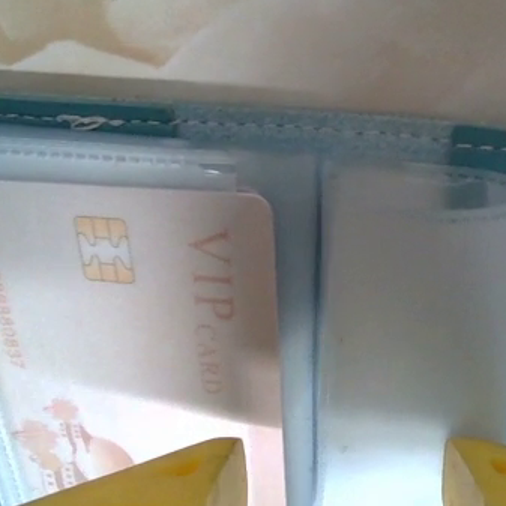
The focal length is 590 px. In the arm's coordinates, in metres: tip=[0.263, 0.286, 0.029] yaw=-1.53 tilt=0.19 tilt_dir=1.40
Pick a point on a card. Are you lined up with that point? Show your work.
Card: at (120, 304)
Where the gripper would land: (356, 423)
Error right in the image ≈ -0.039 m
Error up in the image ≈ 0.022 m
Image right, in the arm's axes = (cos(yaw), sin(yaw)) = (cos(-1.53), sin(-1.53)) = (0.041, -0.999)
Image up, in the arm's axes = (-sin(yaw), cos(yaw)) = (0.999, 0.041)
Move = error right * image right + error up * image up = -0.039 * (0.041, -0.999) + 0.022 * (0.999, 0.041) = (0.020, 0.040) m
Target = tip + move = (0.263, 0.286) + (0.020, 0.040) = (0.283, 0.326) m
Length of the move = sqrt(0.020^2 + 0.040^2) = 0.045 m
Lined up (within 0.02 m)? 0.045 >= 0.02, so no
